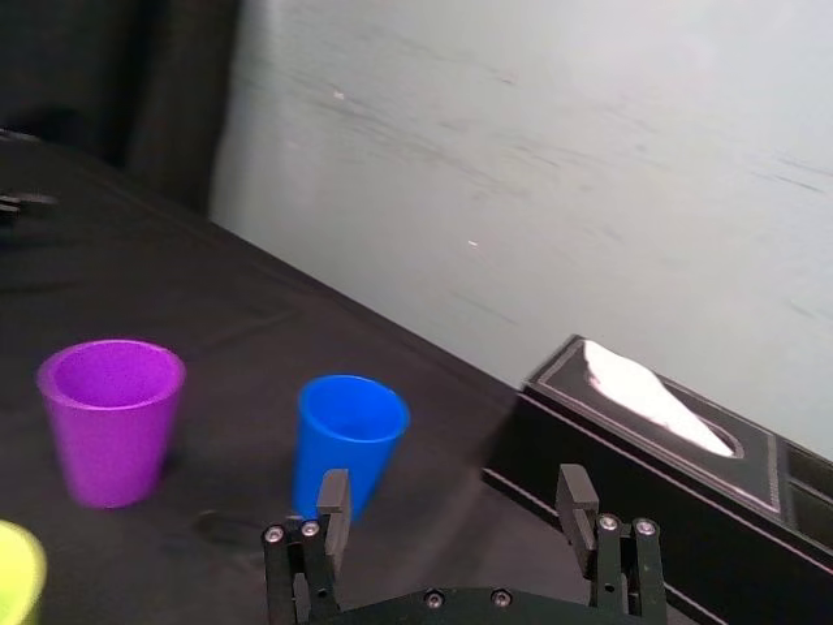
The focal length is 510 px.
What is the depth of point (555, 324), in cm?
75.8
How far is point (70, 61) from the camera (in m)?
0.743
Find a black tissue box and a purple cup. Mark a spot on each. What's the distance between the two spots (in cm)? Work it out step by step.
Black tissue box: at (651, 431), depth ≈ 34.9 cm
Purple cup: at (111, 417), depth ≈ 25.2 cm
Gap in the image plane ≈ 31.2 cm
Depth gap = 34.9 - 25.2 = 9.7 cm
Straight-line distance = sqrt(gap in the image plane^2 + depth gap^2) = sqrt(31.2^2 + 9.7^2) = 32.7 cm
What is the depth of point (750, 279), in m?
0.616
